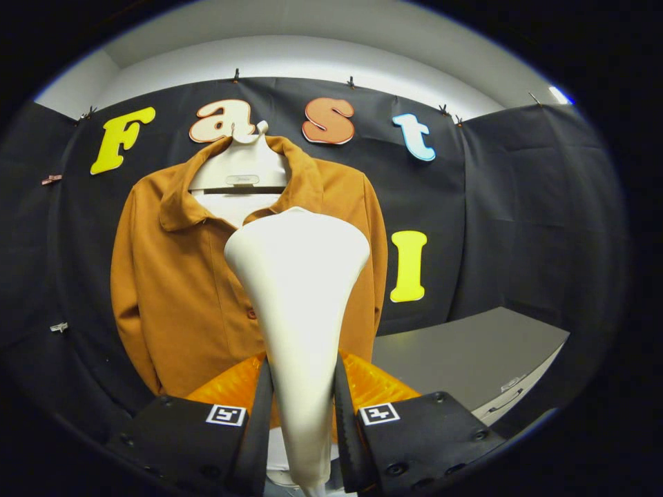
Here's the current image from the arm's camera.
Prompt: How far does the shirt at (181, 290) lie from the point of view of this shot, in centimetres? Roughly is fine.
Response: Maybe 25 cm.

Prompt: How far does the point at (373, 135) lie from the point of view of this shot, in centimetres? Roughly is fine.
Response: Maybe 79 cm.

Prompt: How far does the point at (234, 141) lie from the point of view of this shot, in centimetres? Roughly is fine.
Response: Maybe 29 cm.

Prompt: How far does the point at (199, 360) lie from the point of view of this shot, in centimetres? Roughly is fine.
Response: Maybe 25 cm.

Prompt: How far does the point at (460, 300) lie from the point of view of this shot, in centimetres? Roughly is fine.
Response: Maybe 100 cm.

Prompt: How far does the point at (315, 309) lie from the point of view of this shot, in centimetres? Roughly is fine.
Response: Maybe 11 cm.

